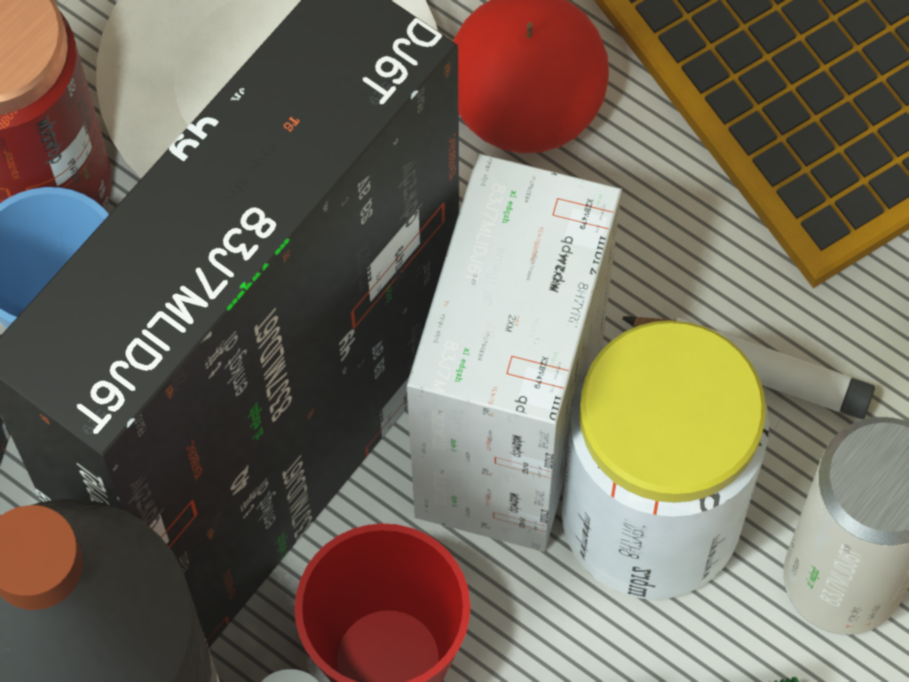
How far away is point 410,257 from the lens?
105.6cm

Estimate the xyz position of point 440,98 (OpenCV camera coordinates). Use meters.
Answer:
(-0.005, -0.088, 0.966)

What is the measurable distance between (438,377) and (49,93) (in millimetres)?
215

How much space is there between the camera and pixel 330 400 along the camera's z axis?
3.548 ft

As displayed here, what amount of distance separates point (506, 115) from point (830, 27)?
0.168 meters

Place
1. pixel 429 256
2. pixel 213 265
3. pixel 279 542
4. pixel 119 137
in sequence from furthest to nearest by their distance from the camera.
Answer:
pixel 119 137, pixel 279 542, pixel 429 256, pixel 213 265

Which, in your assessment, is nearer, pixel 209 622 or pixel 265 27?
pixel 209 622

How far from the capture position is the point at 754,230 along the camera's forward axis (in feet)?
4.029

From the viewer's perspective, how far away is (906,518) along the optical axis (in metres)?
1.034

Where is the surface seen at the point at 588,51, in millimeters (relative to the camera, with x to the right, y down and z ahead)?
(60, -129, 1197)

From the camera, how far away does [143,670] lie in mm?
898

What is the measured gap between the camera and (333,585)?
1110 millimetres

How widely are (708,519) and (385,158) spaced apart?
0.707ft

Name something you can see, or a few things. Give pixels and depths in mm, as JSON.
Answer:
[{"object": "cup", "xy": [383, 606], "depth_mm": 1152}]

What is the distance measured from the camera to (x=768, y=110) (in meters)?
1.232

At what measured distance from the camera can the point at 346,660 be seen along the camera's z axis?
1.148 meters

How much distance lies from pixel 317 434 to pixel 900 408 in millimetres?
274

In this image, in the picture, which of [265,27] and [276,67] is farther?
[265,27]
